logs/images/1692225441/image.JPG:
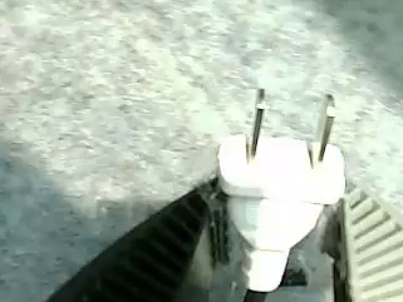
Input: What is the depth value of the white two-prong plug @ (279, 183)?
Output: 114 mm
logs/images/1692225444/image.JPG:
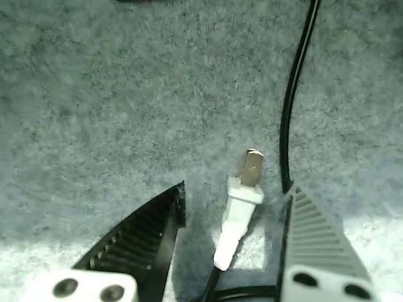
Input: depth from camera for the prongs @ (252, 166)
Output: 130 mm
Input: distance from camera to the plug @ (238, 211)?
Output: 129 mm
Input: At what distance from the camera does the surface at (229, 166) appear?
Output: 132 mm
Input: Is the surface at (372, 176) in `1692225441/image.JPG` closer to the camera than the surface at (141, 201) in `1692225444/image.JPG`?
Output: no
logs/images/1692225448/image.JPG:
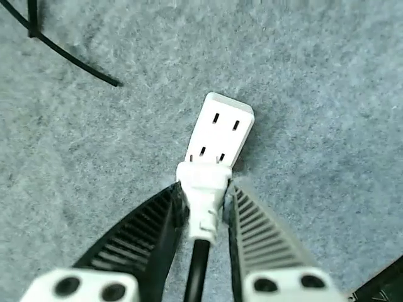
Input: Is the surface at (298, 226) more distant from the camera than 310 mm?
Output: no
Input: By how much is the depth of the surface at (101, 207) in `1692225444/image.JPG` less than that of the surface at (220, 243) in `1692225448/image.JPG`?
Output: 81 mm
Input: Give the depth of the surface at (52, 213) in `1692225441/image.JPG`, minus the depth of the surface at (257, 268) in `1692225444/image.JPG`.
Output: 22 mm
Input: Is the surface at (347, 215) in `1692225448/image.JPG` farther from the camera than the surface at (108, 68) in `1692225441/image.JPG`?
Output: yes
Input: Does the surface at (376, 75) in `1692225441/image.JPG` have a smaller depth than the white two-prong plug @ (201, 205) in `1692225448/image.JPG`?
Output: no
